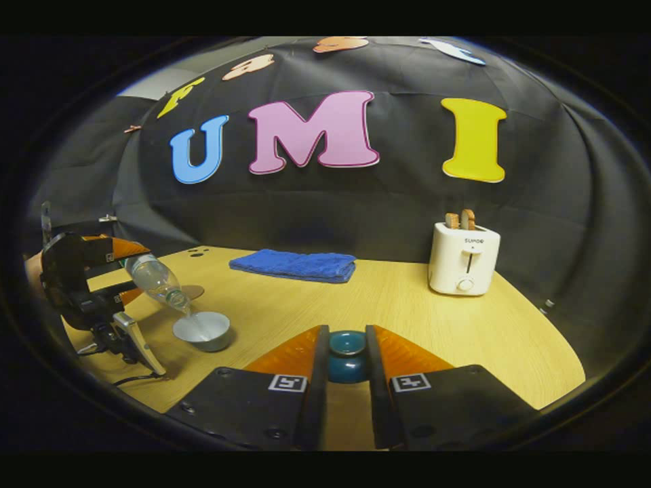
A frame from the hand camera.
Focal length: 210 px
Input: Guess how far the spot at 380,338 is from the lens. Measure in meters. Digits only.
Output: 0.116
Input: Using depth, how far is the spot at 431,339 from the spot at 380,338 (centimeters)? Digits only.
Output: 18.8
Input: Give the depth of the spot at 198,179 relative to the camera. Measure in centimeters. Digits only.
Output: 65.1
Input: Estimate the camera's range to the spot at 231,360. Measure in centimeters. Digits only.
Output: 20.4
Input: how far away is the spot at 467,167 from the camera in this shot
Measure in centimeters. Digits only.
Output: 40.4
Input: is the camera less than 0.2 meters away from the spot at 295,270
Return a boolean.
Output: False
